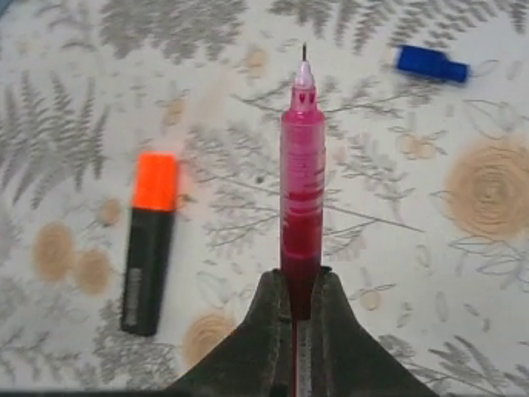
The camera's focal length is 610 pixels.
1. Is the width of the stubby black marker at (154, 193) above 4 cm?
no
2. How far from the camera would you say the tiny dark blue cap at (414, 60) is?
28.1 cm
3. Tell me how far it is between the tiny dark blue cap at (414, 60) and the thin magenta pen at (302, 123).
17.3 cm
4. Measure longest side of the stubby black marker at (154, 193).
10.2 cm
